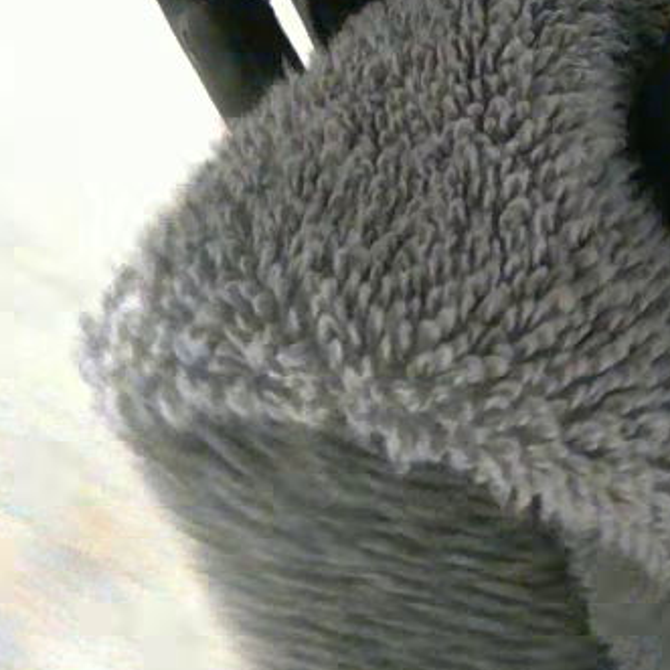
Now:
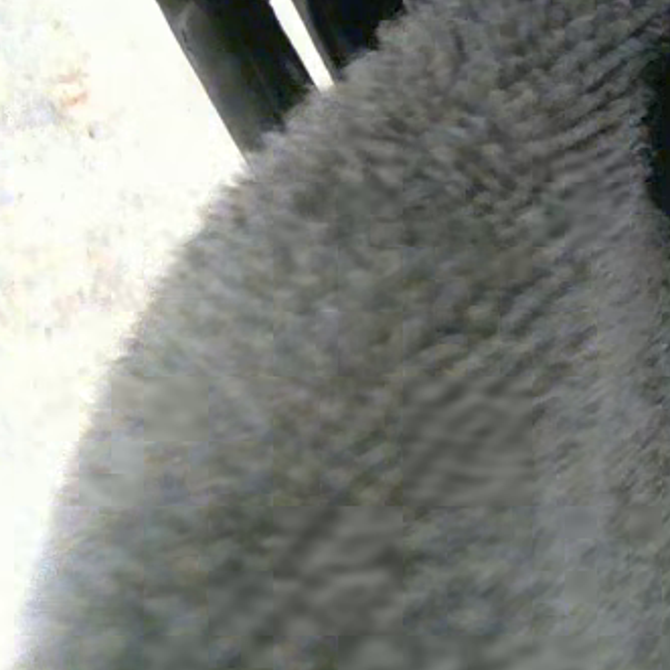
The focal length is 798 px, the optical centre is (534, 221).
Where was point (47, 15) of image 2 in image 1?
[44, 443]
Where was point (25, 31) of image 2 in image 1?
[22, 471]
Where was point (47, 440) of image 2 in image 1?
out of view
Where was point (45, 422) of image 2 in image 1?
out of view
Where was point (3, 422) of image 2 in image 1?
out of view
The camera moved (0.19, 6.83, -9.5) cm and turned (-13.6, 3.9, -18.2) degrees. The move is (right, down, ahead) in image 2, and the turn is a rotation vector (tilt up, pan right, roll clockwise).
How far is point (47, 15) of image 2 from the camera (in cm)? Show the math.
In image 1: (44, 443)
Lens distortion: small
Corrected for the turn = (44, 443) rotated by (13.6, -3.9, 18.2) degrees = (-43, 81)
Disparity in x = -43 - 47 = -90 px
Pixels from centre = -43 - 534 = -577 px
Depth = (focal length * move right - pixels from centre * move ahead) / disparity = (798 * 0.19 - (-577) * (-9.5)) / (-90) = (151.62 - 5481.5) / (-90) = -5329.88 / (-90) = 59.2 cm
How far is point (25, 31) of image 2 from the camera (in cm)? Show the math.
In image 1: (22, 471)
Lens distortion: small
Corrected for the turn = (22, 471) rotated by (13.6, -3.9, 18.2) degrees = (-70, 101)
Disparity in x = -70 - 25 = -95 px
Pixels from centre = -70 - 534 = -604 px
Depth = (focal length * move right - pixels from centre * move ahead) / disparity = (798 * 0.19 - (-604) * (-9.5)) / (-95) = (151.62 - 5738) / (-95) = -5586.38 / (-95) = 58.8 cm
